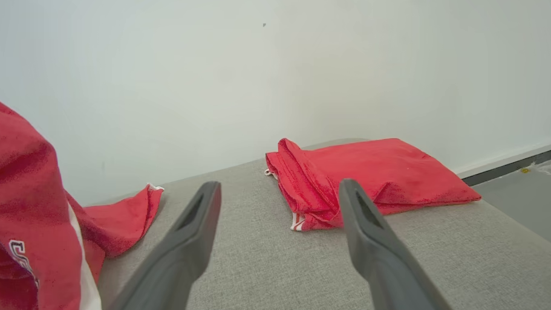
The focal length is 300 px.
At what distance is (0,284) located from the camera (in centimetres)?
24.1

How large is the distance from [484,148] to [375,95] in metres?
0.415

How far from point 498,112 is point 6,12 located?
1109 mm

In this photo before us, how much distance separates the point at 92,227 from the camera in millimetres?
301

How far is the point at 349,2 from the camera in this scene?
596 millimetres

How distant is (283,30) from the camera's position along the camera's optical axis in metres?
0.588

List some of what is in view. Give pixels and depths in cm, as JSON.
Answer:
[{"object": "plain white wall", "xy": [267, 32], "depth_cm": 58.3}]

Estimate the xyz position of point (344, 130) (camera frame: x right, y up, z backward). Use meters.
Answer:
(0.165, 0.057, -0.699)

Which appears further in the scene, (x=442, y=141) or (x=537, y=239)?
(x=442, y=141)

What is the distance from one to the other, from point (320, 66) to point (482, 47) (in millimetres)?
429

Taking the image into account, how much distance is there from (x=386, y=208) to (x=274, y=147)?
1.297 ft

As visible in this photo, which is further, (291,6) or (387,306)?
(291,6)

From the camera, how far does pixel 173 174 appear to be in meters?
0.644

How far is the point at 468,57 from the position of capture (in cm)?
70.1

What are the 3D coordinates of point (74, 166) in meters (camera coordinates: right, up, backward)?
(-0.396, -0.023, -0.594)

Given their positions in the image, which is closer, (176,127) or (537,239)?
(537,239)

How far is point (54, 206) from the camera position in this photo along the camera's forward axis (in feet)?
0.732

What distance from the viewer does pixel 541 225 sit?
2.450 ft
